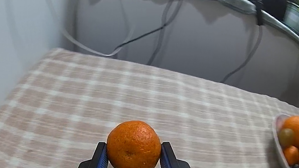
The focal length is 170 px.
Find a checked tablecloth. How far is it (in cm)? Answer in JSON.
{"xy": [54, 113], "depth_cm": 20.3}
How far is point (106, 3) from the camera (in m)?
0.381
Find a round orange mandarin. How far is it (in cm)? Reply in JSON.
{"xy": [134, 148], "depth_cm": 10.4}
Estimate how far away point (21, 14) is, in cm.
19.0
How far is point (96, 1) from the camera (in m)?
0.377
